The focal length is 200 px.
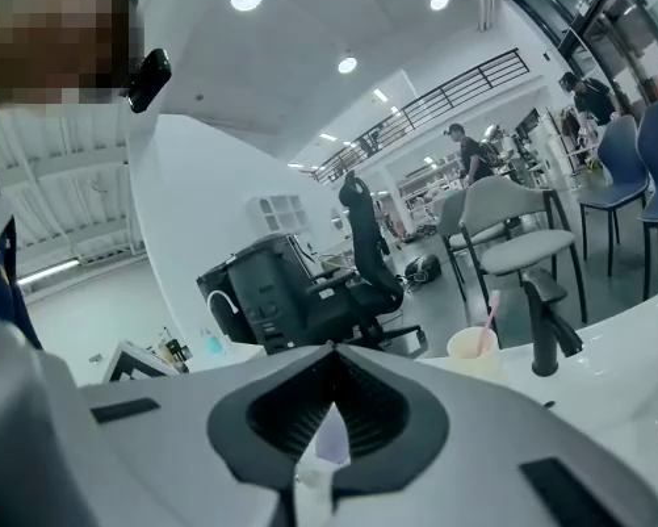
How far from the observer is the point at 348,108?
210.86 inches

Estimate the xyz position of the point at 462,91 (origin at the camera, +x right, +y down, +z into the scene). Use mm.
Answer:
(3565, -4565, 3530)

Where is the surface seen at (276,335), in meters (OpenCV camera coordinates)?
(-0.399, 0.550, 1.449)

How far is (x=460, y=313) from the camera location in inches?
47.85

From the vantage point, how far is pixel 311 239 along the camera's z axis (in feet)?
11.381

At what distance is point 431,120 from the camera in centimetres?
415.0

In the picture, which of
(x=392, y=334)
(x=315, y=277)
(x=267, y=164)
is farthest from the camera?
(x=267, y=164)

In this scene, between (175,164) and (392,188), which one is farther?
(392,188)

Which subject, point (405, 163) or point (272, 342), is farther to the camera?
point (405, 163)

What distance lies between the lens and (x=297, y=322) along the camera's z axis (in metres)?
1.401

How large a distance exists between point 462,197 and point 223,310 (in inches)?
80.63

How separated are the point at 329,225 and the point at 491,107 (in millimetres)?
5106

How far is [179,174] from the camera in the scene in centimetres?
212.4

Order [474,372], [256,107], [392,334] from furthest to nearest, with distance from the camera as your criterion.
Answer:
[256,107] > [392,334] > [474,372]

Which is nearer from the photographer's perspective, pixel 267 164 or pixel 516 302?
pixel 516 302

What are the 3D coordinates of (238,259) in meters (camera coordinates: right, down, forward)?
(-0.680, -0.024, 1.422)

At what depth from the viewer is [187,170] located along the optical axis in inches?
87.74

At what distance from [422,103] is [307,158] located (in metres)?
4.389

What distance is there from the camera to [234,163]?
9.341ft

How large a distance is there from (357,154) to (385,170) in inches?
49.09

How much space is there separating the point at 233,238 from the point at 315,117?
5.587 m

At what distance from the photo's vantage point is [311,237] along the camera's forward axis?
349.2 centimetres

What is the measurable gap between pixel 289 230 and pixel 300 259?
5.379ft
